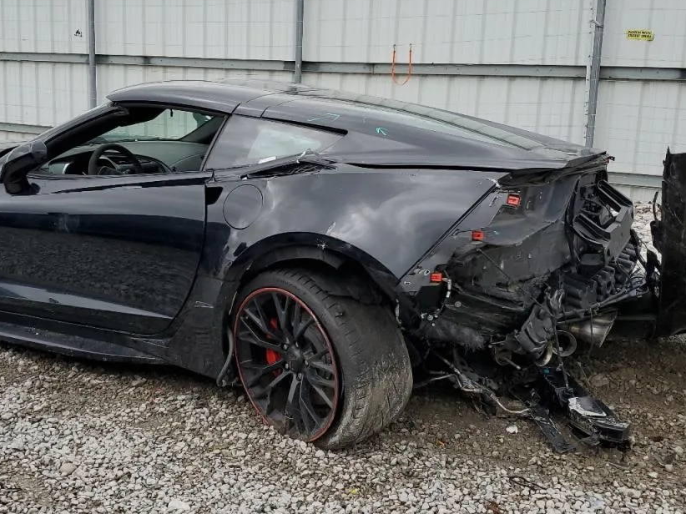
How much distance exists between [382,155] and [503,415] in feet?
4.13

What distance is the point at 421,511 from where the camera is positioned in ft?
9.03

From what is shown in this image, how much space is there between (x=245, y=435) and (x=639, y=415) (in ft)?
5.53

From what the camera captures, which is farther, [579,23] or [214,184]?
[579,23]

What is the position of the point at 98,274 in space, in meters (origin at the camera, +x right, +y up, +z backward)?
(-1.10, -0.08, -3.42)

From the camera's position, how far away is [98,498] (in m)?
2.74

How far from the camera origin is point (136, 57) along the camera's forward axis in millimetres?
10347

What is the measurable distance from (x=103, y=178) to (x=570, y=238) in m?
2.08

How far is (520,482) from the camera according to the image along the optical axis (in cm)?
293

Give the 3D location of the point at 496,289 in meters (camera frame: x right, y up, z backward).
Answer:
(0.57, -0.12, -2.91)

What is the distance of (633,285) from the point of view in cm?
363

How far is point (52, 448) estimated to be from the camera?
305 cm

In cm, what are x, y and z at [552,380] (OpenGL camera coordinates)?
(87, -51, -331)

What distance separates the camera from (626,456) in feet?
10.2

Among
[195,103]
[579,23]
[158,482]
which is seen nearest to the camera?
[158,482]

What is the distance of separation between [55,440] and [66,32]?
912cm

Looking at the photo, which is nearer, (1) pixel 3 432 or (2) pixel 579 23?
(1) pixel 3 432

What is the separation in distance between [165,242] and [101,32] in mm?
8342

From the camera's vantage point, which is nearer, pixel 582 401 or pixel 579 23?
pixel 582 401

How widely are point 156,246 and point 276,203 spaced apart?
0.61 m

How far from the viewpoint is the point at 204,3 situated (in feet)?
31.9

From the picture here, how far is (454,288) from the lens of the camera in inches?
110

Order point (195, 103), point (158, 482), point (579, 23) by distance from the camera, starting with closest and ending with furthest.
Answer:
point (158, 482) → point (195, 103) → point (579, 23)
